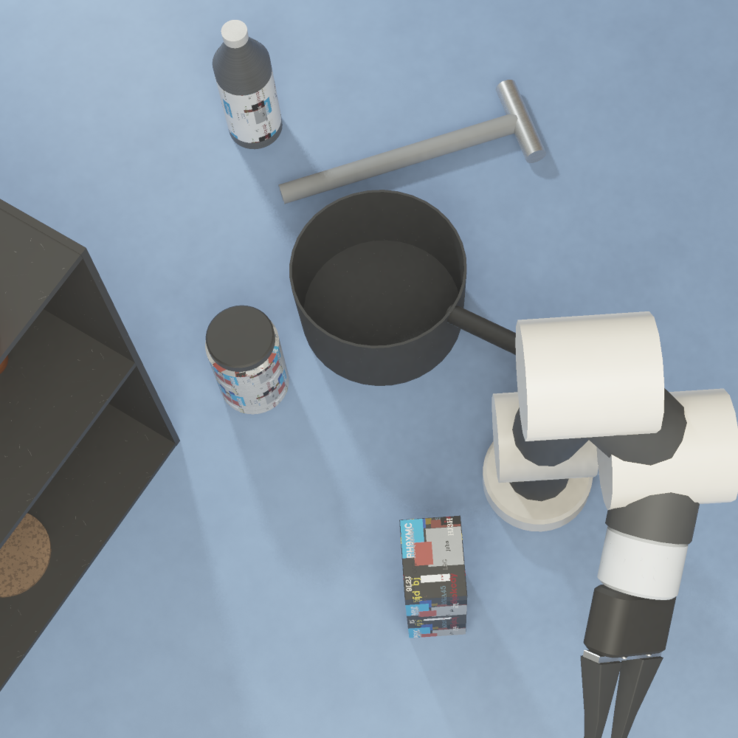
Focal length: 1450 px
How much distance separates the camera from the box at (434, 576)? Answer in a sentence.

Its depth is about 1.43 m.

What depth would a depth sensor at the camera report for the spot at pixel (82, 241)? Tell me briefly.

1.79 m or so.

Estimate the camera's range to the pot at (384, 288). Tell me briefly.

About 1.74 m.

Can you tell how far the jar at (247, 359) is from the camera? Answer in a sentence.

I'd say 1.57 m.

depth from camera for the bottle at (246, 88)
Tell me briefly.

Approximately 1.71 m.

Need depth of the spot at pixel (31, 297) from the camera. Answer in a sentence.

The depth is 1.23 m.

